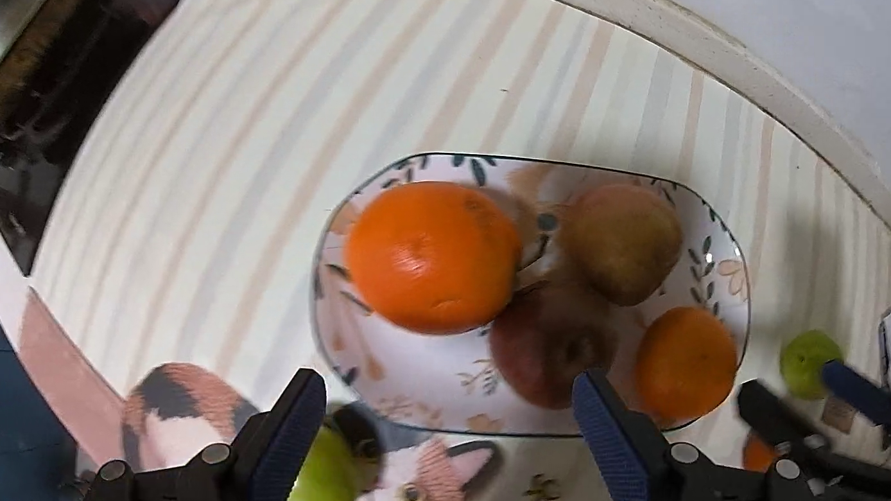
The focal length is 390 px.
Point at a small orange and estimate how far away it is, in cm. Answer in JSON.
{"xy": [431, 255], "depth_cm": 16.1}
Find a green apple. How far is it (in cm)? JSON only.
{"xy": [324, 492], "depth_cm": 17.6}
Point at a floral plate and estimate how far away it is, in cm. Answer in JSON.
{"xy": [438, 382], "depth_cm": 21.9}
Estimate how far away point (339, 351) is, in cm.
20.9
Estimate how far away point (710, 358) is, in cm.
16.9
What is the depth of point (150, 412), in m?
0.22
